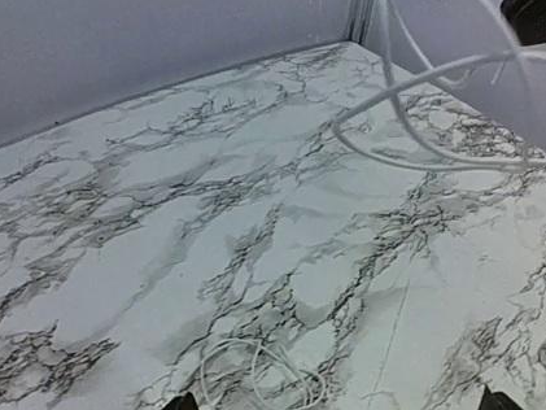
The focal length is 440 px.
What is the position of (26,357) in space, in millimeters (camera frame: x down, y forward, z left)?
(114, 286, 190)

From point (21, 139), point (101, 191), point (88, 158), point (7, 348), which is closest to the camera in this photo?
point (7, 348)

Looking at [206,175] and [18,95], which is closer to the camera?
[206,175]

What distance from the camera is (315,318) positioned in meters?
0.327

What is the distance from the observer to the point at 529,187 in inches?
17.96

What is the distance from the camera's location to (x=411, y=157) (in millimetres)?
485

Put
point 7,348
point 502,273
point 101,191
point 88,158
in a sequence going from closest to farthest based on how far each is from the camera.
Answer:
point 7,348, point 502,273, point 101,191, point 88,158

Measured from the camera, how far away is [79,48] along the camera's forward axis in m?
0.491

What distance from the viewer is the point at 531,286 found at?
34.9cm

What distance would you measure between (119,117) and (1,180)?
0.546 feet

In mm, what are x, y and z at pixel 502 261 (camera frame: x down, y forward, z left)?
(55, 370, -215)

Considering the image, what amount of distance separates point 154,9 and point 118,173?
0.766 ft

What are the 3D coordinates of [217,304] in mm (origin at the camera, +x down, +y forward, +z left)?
(77, 334, 44)

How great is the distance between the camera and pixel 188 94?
1.851 feet

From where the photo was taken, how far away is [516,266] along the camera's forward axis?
14.42 inches

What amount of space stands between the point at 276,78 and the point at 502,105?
350mm

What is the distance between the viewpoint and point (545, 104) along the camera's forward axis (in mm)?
536

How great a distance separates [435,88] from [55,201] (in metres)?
0.538

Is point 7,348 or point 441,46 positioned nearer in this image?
point 7,348

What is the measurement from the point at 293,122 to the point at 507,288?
30.9cm

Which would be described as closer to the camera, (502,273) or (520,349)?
(520,349)

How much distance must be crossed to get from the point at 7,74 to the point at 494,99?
0.685 metres

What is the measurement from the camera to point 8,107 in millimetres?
472
